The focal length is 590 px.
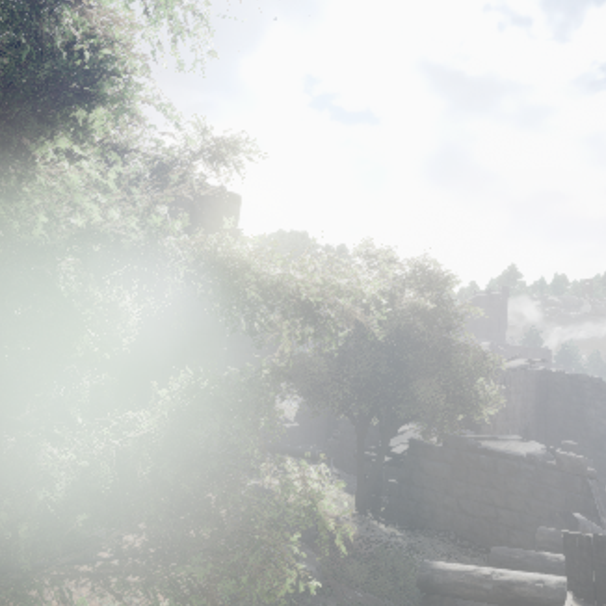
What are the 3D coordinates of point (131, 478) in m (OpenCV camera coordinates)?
(-1.09, 1.08, 3.67)

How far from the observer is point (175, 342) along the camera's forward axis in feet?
66.0

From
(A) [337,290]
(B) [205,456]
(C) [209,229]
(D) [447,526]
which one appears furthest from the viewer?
(C) [209,229]

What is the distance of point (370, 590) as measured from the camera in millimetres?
12743

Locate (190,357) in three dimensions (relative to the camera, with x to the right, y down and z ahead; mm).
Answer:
(-4106, 1884, 20767)

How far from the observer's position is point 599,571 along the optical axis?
7.04m

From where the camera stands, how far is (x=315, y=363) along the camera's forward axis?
15.8 meters

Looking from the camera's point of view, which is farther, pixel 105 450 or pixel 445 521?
pixel 445 521

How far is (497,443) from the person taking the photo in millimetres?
23546

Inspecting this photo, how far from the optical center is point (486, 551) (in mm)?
16946

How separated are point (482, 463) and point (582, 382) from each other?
20.0 meters

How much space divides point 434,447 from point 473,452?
108cm

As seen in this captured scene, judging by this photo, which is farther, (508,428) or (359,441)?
(508,428)

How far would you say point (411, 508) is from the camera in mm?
18311

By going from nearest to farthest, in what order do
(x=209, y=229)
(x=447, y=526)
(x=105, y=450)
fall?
(x=105, y=450) < (x=447, y=526) < (x=209, y=229)

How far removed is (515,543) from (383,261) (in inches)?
309

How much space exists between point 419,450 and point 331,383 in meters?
4.00

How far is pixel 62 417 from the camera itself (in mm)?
4376

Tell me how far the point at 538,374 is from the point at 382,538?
22.4m

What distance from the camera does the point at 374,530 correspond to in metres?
16.4

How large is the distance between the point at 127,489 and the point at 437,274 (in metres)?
15.4

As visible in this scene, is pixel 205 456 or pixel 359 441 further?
pixel 359 441

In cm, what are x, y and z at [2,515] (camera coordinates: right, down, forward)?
(-156, 109, 294)
